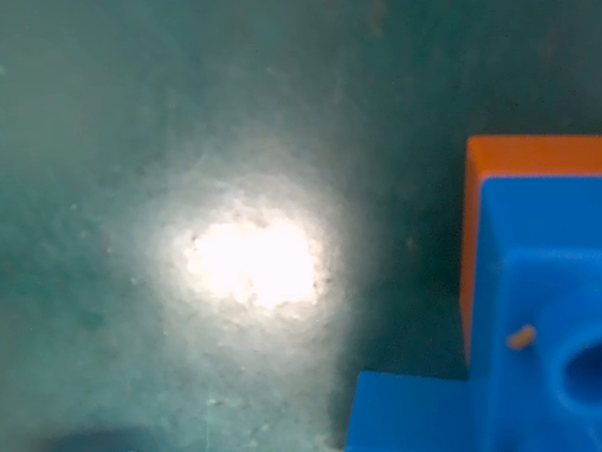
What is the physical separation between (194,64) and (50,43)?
0.024m

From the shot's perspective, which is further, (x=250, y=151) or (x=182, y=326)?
(x=182, y=326)

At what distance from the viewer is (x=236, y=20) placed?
0.235 ft

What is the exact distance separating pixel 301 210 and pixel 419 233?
0.076ft

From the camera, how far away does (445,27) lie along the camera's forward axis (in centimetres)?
6.2

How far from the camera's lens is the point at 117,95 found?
82 mm

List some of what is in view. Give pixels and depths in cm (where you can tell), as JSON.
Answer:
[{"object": "orange brick", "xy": [567, 154], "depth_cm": 5.3}, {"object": "lone blue brick", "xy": [410, 422]}]

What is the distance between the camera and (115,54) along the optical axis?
79mm

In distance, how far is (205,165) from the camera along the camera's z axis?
0.083 meters

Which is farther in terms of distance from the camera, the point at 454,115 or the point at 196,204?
the point at 196,204

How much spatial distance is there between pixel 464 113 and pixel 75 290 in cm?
8.9

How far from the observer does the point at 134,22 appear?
7.6 centimetres

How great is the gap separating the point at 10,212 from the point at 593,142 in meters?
0.110

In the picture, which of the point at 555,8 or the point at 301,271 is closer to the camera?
the point at 555,8

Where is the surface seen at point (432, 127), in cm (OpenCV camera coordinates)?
(2.3, -1.6, 6.8)

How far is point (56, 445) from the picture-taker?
0.417ft

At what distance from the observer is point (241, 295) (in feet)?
0.302

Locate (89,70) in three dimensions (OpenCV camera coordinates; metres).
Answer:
(-0.034, -0.024, 0.082)
